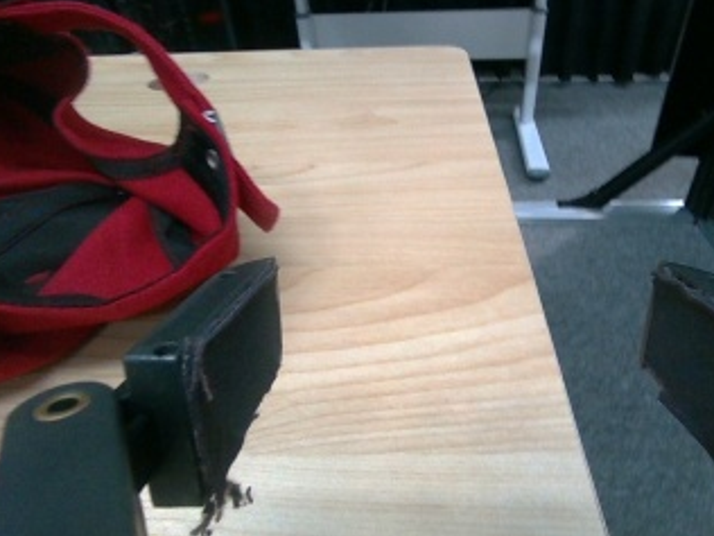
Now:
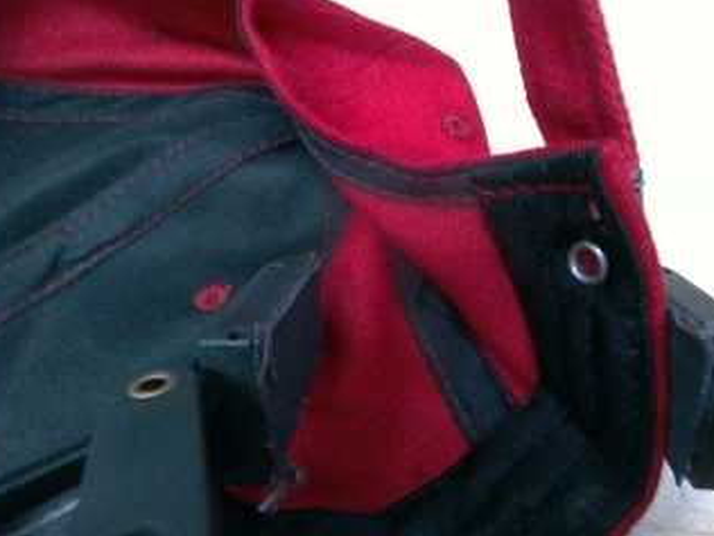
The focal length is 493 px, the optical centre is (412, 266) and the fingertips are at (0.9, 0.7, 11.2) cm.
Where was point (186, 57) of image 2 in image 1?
[35, 175]
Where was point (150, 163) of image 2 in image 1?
[2, 218]
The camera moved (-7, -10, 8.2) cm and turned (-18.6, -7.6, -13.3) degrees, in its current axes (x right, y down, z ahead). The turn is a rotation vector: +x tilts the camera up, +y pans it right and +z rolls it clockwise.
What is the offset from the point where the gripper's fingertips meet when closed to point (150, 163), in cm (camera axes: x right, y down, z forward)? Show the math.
Match in image 1: (2, 218)
Lens distortion: small
Without the rotation = (2, 218) rotated by (18.6, 7.6, 13.3) degrees = (103, -32)
Disparity in y = -32 − 163 = -195 px
Pixels from centre = -32 − 266 = -298 px
Depth = (focal length × move down − pixels from centre × move ahead) ÷ disparity = (493 × (-10) − (-298) × 8.2) ÷ (-195) = (-4930 − (-2443.6)) ÷ (-195) = -2486.4 ÷ (-195) = 12.8 cm
Right of the camera = (x − centre x) × depth ÷ focal length = (150 − 412) × 12.8 ÷ 493 = -6.8 cm
Down from the camera = (y − centre y) × depth ÷ focal length = (163 − 266) × 12.8 ÷ 493 = -2.7 cm
From the fingertips = (right, down, depth) − fingertips = (-6.8, -2.7, 12.8) − (0.9, 0.7, 11.2) = (-7.7, -3.4, 1.6) cm
Between the fingers? no
